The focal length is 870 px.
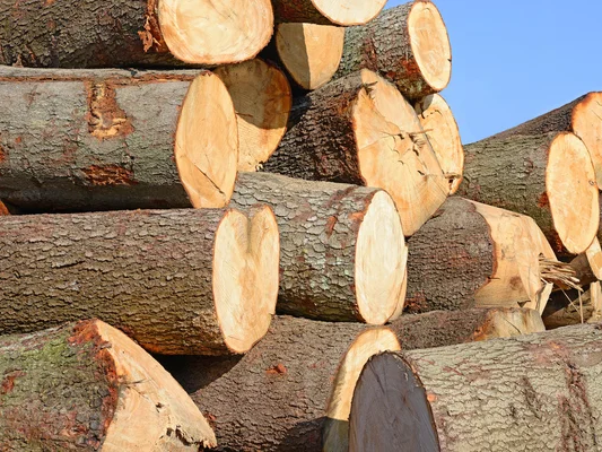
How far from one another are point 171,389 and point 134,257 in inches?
19.3

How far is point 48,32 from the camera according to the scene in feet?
13.0

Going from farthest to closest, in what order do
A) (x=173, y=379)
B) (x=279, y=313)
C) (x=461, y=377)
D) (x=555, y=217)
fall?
(x=555, y=217) → (x=279, y=313) → (x=173, y=379) → (x=461, y=377)

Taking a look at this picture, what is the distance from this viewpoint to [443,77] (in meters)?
4.94

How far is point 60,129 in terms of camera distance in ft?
11.2

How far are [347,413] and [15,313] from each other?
1.28 metres

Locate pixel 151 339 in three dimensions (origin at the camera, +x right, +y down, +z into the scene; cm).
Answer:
(-55, 42, 321)

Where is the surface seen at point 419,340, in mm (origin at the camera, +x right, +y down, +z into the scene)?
(522, 504, 3818)

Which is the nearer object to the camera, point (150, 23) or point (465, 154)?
point (150, 23)

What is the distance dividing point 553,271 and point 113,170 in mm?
2377

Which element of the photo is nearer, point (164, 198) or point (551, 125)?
point (164, 198)

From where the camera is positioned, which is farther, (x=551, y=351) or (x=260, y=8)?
(x=260, y=8)

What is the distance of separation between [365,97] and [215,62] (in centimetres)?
86

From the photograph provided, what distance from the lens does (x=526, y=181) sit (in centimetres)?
480

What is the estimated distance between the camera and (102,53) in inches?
149

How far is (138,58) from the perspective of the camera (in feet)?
12.1

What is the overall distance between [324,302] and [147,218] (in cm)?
86

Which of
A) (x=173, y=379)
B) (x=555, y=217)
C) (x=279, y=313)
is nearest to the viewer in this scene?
(x=173, y=379)

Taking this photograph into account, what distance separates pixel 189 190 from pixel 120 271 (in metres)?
0.44

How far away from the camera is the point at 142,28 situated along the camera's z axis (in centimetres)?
356

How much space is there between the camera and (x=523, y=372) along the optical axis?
2742mm

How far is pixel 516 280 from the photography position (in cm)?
423

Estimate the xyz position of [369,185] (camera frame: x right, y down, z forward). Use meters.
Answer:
(0.33, -0.19, 4.21)
